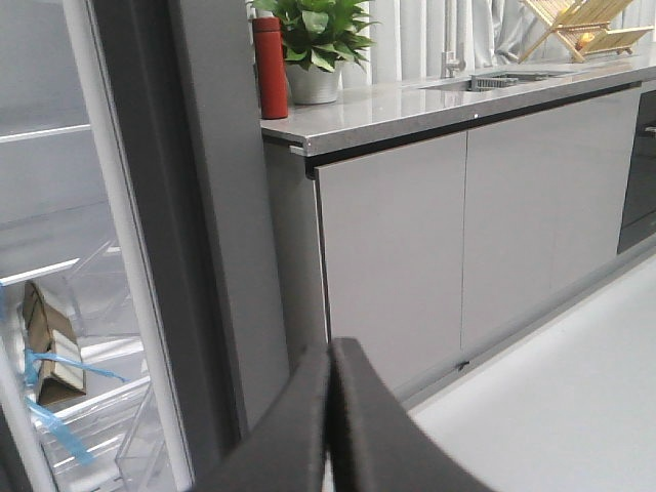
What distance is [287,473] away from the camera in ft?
0.215

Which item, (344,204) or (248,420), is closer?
(248,420)

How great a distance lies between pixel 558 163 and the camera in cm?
174.1

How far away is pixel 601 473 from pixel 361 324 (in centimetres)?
58.3

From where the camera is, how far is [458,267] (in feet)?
4.905

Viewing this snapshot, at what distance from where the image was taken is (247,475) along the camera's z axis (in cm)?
6.6

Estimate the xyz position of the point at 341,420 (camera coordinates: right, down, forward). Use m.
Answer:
(0.002, 0.033, 0.089)

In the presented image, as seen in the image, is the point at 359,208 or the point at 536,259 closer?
the point at 359,208

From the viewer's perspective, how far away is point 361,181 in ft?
3.851

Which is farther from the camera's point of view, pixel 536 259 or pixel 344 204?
pixel 536 259

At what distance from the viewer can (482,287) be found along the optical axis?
159.2 centimetres

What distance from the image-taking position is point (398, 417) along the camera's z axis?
3.25 inches

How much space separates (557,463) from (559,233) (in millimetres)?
1022

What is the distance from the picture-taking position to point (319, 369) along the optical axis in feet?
0.319

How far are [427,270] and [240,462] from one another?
1.365 meters

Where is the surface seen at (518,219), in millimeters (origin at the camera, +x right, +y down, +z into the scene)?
(609, -51, 1648)

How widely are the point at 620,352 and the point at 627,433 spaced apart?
11.00 inches
